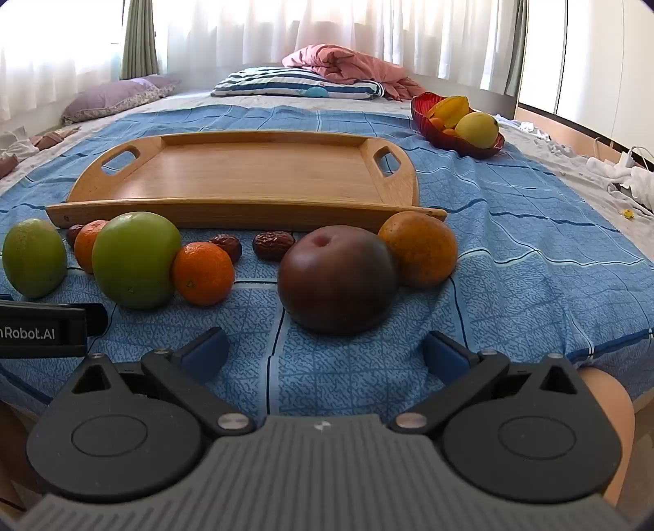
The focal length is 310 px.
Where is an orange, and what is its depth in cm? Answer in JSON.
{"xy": [419, 249], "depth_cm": 16.7}
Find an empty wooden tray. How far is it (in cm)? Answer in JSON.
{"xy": [245, 180], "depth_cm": 30.3}
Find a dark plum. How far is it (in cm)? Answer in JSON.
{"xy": [337, 280], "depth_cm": 13.9}
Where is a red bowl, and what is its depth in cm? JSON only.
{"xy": [458, 135], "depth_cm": 51.4}
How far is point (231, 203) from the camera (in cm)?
21.9
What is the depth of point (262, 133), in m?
0.42
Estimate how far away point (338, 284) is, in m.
0.14
